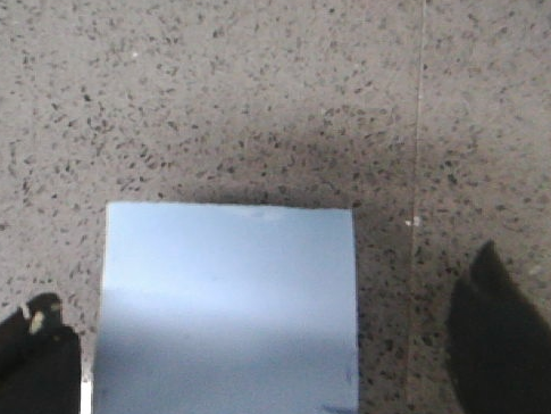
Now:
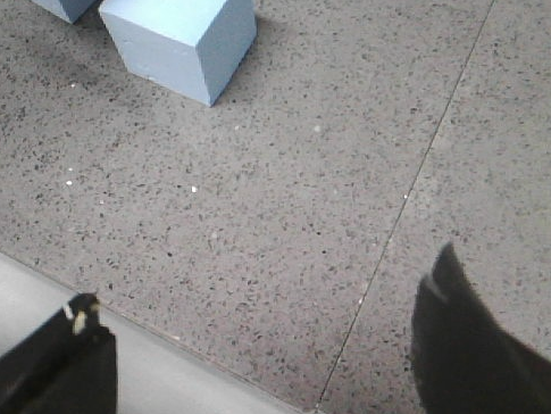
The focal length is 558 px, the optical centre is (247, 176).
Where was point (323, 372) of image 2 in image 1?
out of view
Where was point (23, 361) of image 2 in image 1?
on the gripper
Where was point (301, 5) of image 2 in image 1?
[103, 173]
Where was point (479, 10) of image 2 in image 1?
[404, 103]
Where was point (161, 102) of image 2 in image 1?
out of view
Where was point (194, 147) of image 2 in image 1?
out of view
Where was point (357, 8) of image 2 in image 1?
[204, 153]
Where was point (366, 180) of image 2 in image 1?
out of view
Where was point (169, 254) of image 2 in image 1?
out of view
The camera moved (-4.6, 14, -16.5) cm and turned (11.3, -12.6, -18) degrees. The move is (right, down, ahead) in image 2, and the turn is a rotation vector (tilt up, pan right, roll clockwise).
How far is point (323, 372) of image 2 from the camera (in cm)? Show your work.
Same point in image 1: out of view, so can't triangulate
Depth ≈ 27.2 cm
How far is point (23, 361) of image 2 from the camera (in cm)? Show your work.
Same point in image 1: it moves with the camera, so can't triangulate
Depth ≈ 8.6 cm
